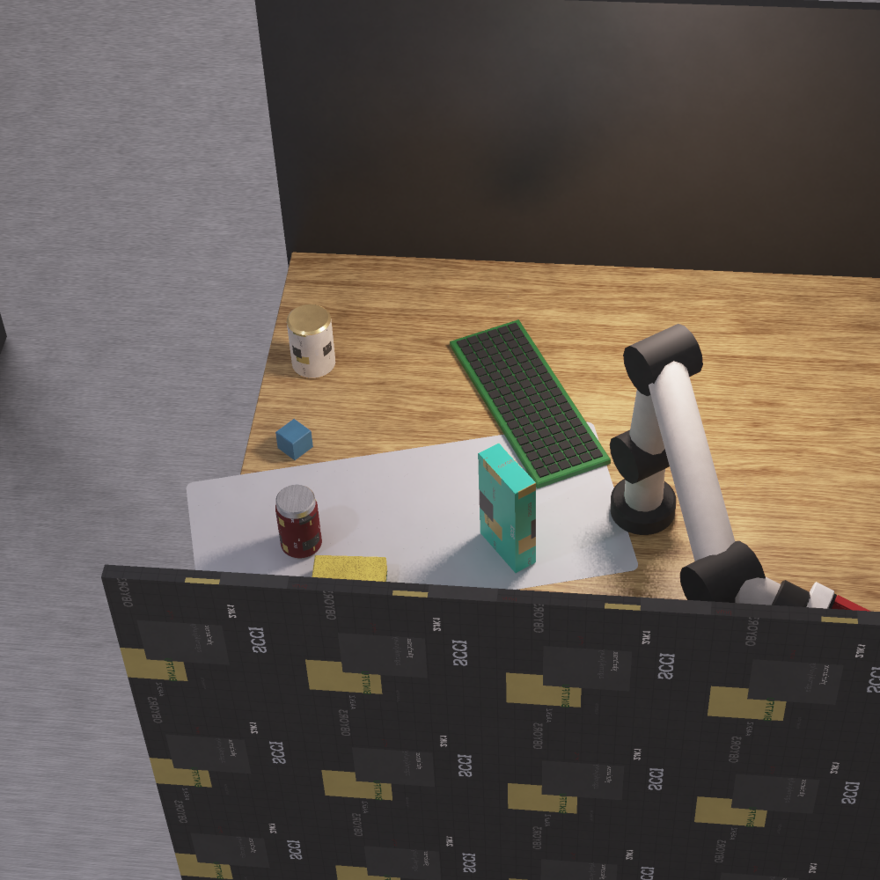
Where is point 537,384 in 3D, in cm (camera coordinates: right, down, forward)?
(16.2, -9.3, 314.5)

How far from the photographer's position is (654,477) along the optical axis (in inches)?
112.90

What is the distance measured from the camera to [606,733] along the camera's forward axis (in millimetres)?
2430

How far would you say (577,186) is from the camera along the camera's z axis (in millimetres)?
3232

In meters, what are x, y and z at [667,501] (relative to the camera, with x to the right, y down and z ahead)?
(0.354, 0.095, 2.936)

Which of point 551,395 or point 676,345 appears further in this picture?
point 551,395

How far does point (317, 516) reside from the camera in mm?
2884

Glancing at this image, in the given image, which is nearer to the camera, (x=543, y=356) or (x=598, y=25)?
(x=598, y=25)

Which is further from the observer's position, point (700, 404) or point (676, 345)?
point (700, 404)

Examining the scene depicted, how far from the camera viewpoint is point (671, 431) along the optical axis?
2602mm

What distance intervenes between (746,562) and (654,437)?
1.193 ft

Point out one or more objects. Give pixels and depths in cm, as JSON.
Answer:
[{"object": "keyboard", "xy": [529, 404], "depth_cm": 311.2}, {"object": "can", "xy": [311, 341], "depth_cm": 312.4}]

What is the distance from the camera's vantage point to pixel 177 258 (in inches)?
170.31

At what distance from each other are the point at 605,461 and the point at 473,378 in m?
0.285

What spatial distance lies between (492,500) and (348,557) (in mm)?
239

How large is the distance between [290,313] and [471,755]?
0.946 m

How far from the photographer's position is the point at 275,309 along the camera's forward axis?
4199 mm

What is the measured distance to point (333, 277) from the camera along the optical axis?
3364 mm
